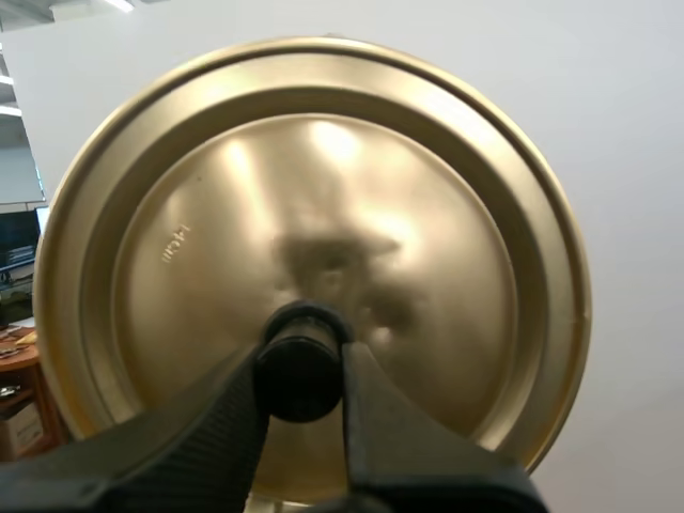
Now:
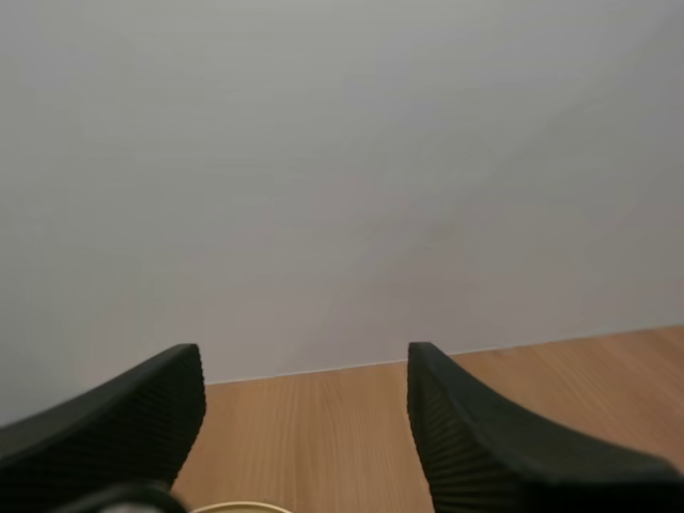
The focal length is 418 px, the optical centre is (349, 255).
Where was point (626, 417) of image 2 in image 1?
out of view
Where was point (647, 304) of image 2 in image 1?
out of view
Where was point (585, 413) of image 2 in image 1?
out of view
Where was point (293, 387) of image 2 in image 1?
out of view
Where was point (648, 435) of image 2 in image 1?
out of view
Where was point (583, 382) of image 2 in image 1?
out of view
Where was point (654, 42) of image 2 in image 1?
out of view
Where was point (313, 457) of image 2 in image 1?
out of view
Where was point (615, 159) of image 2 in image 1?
out of view
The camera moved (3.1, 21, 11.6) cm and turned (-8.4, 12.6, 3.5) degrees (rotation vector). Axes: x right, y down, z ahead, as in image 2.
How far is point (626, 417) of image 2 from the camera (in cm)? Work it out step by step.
Same point in image 1: out of view, so can't triangulate
Depth by eye ~ 40.9 cm
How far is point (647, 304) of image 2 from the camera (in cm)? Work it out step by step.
Same point in image 1: out of view, so can't triangulate
Depth by eye ~ 53.1 cm
